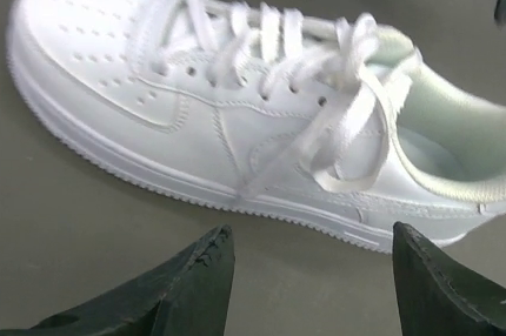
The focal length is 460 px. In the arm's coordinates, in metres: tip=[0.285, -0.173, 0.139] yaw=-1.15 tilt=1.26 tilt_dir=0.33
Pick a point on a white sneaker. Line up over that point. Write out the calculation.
White sneaker: at (287, 116)
Spot straight below the gripper: (248, 289)
Gap right in the picture: about 0.000 m
Gap up in the picture: about 0.064 m
Picture right, in the arm's axes = (cos(yaw), sin(yaw)) = (cos(-1.15), sin(-1.15)) = (0.408, -0.913)
Picture up, in the arm's axes = (-sin(yaw), cos(yaw)) = (0.913, 0.408)
Move = gap right * picture right + gap up * picture up = 0.000 * (0.408, -0.913) + 0.064 * (0.913, 0.408) = (0.058, 0.026) m
New position = tip + move = (0.285, -0.173) + (0.058, 0.026) = (0.343, -0.147) m
Distance to move = sqrt(0.058^2 + 0.026^2) = 0.064 m
Lined up before moving (within 0.02 m)? 0.064 >= 0.02, so no
